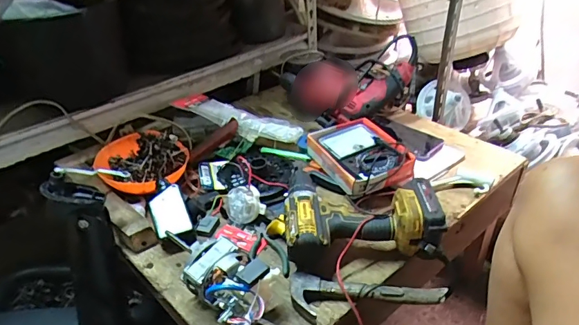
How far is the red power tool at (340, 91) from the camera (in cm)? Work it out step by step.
Opposite edges: (290, 85), (410, 83)
True size across the line of sight ≈ 25.4 cm
Apparent size = √((410 - 290)² + (85 - 83)²) = 120 px
Focal length ≈ 440 px
Depth = focal length × true size / apparent size = 440 × 25.4 / 120 = 93.1 cm
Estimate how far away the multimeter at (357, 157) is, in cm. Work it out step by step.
Opposite edges: (307, 134), (413, 176)
True size across the line of sight ≈ 20.1 cm
Apparent size = √((413 - 307)² + (176 - 134)²) = 114 px
Depth = focal length × true size / apparent size = 440 × 20.1 / 114 = 77.6 cm
